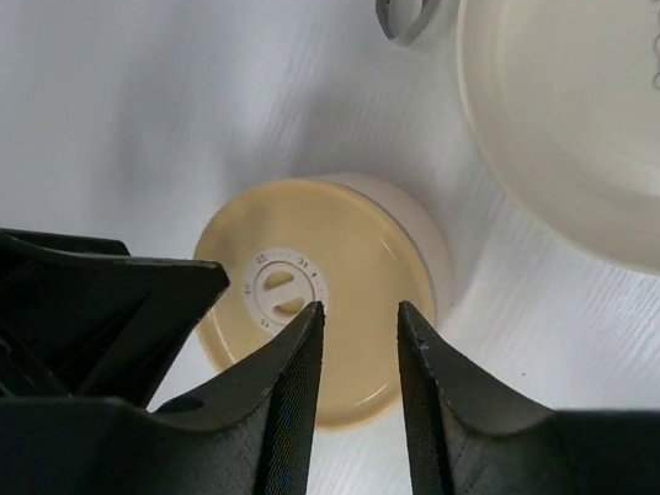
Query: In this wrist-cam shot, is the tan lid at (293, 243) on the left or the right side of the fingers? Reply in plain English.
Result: To center on the tan lid at (293, 243), the arm must translate left.
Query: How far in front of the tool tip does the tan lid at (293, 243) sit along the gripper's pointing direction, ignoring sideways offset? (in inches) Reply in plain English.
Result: Along the gripper's pointing direction, the tan lid at (293, 243) lies ahead of the fingertips by 2.1 in.
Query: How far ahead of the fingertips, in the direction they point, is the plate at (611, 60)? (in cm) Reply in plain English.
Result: The fingertips would draw level with the plate at (611, 60) after a forward move of 11.8 cm.
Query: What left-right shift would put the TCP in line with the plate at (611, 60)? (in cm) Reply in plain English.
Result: The lateral offset of the plate at (611, 60) from the gripper fingertips is 11.1 cm to the right.
